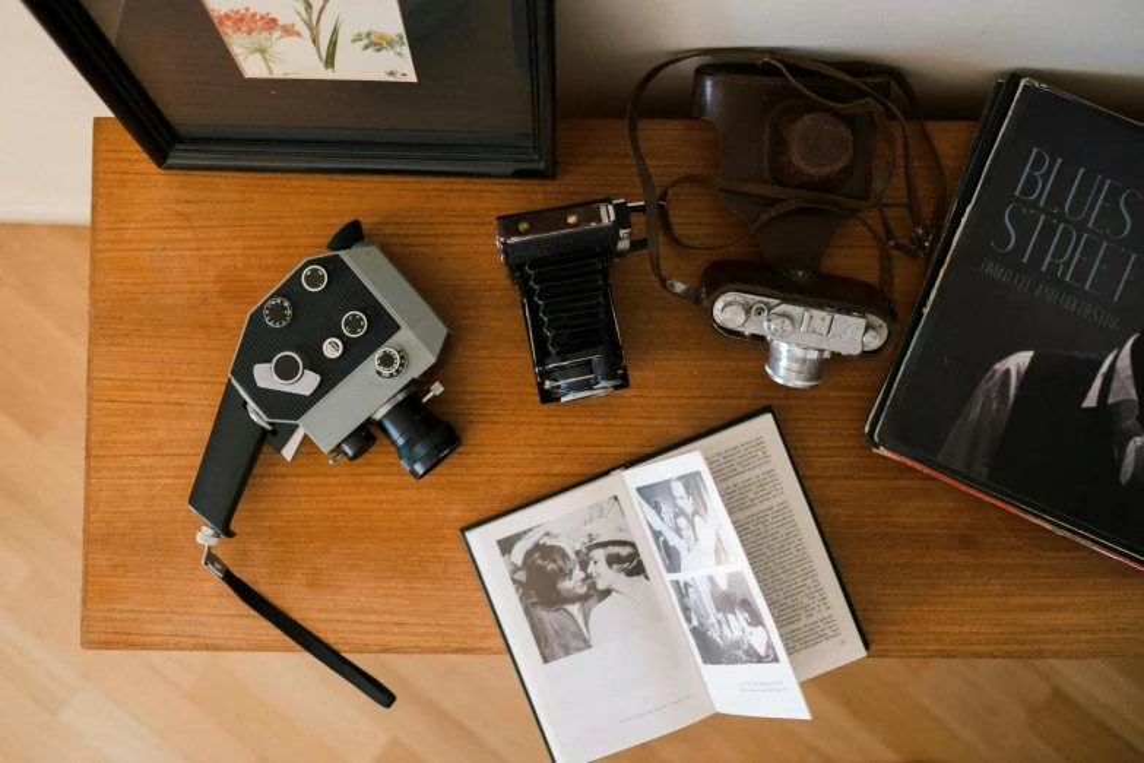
distance from the folding bellows camera near (570, 293) to the black book cover near (627, 467)	0.136 m
the movie camera lens width across	0.035 m
the book page near (588, 621) longest dimension	0.194 m
the black book cover near (627, 467)_width	0.249 m
the book page near (588, 621) - width	0.126 m
length estimate for the folding bellows camera near (570, 293)	0.136 m
the folding bellows camera near (570, 293) z-depth	0.706 m
